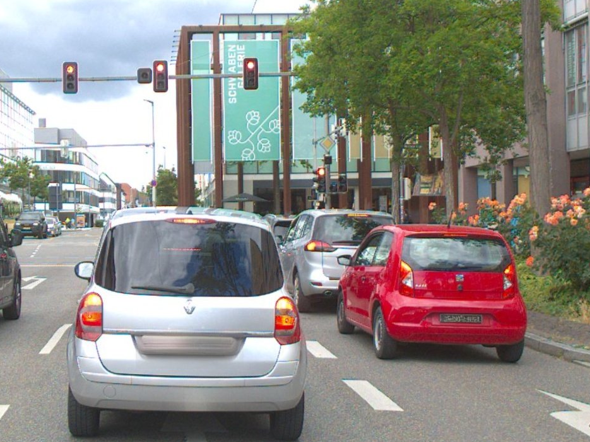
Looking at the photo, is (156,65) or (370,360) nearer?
(370,360)

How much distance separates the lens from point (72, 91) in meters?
33.8

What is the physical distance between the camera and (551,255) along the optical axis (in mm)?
15418

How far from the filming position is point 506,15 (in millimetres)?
24012

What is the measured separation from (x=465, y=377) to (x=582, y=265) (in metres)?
5.49

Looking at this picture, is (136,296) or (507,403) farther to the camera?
(507,403)

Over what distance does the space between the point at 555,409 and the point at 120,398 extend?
12.8 ft

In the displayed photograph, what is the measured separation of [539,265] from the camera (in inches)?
738

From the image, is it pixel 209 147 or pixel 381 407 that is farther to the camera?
pixel 209 147

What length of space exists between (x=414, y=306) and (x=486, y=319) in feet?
2.96

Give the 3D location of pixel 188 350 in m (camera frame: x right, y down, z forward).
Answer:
(-0.70, 0.81, 6.69)

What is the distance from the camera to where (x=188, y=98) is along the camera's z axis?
64348 millimetres

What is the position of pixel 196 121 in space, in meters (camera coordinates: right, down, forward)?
(-6.27, -6.06, 64.59)

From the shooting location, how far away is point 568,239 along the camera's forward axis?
48.5ft

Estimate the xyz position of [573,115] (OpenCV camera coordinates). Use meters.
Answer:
(8.74, -3.17, 33.26)

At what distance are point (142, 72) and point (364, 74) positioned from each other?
12.4m

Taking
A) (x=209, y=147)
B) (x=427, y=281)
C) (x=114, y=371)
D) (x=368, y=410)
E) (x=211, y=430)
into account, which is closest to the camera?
(x=114, y=371)

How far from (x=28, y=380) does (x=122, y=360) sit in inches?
117

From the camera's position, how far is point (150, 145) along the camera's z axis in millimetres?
64559

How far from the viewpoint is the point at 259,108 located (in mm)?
65107

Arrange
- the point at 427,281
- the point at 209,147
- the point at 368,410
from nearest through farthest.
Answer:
the point at 368,410, the point at 427,281, the point at 209,147

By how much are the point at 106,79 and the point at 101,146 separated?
30.3 m

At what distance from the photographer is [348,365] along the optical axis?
10.9 m
